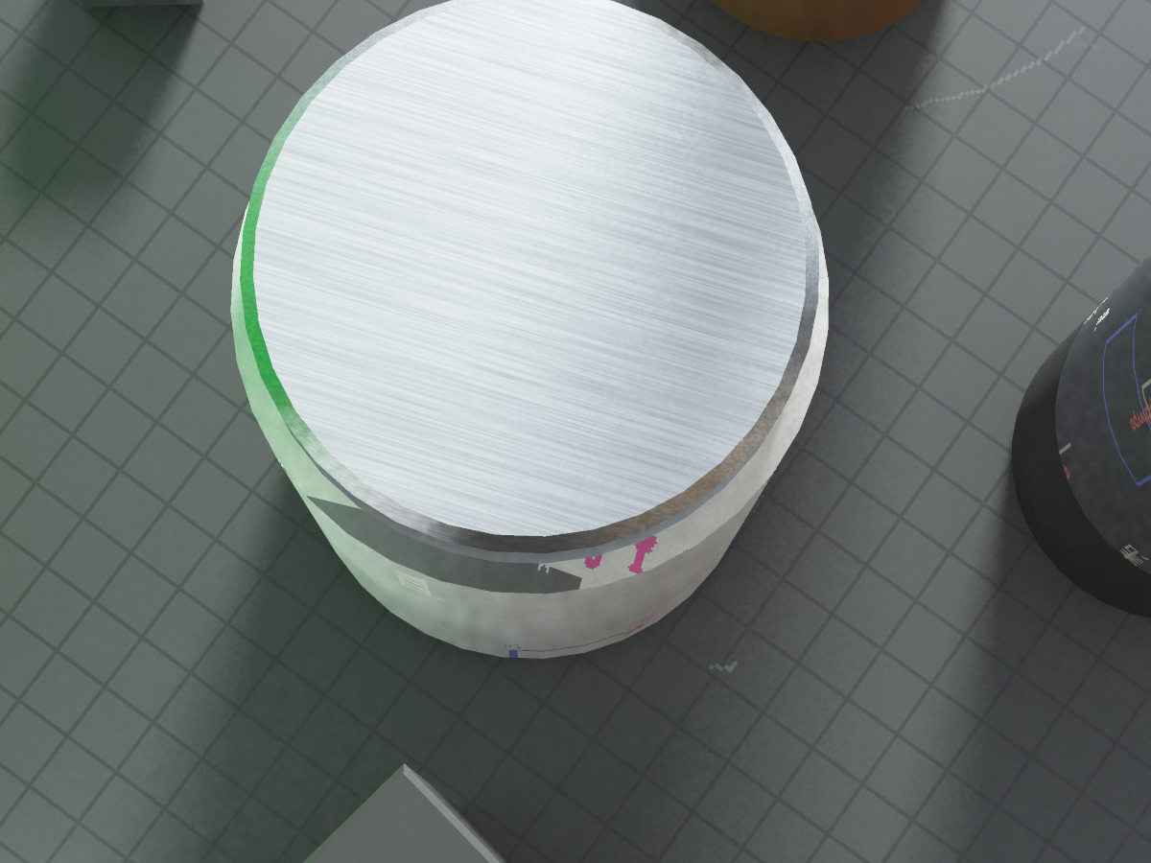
I need to know: is the spot at pixel column 777, row 656 over 0.21 m from the camera? -> yes
Quick one: depth of the spot at pixel column 931, row 529? Answer in a sentence. -> The spot at pixel column 931, row 529 sits about 0.46 m away.
please estimate depth for the jar at column 529, row 316
Tell me briefly. -> Roughly 0.33 m.
What's the camera's distance to the spot at pixel column 781, row 151? Answer in a sentence. -> The camera is 0.33 m from the spot at pixel column 781, row 151.
Is the spot at pixel column 384, row 209 further away from the camera than the spot at pixel column 1035, row 412? -> no
So how far away from us is the spot at pixel column 386, row 344 in this picture? Tell me briefly. -> Depth: 0.33 m.
Please tell me the depth of the spot at pixel column 390, row 136 as seen from the camera. Tell me briefly. -> Around 0.33 m.
